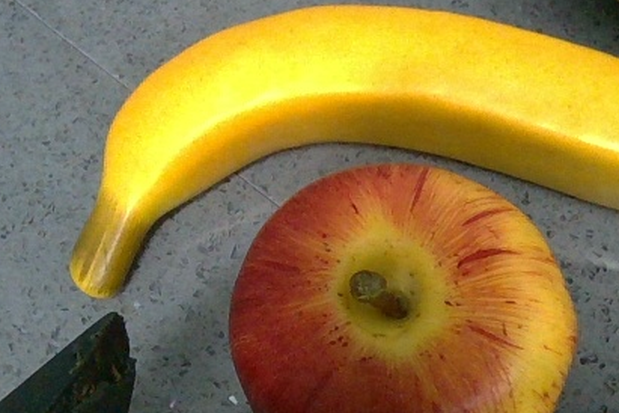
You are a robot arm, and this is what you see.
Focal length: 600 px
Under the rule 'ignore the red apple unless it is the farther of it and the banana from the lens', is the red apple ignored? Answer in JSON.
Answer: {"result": "yes"}
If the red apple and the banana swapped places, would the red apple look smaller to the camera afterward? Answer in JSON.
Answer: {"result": "yes"}
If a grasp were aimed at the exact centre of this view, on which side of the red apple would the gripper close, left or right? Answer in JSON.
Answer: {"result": "left"}
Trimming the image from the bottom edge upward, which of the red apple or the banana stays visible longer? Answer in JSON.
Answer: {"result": "the banana"}
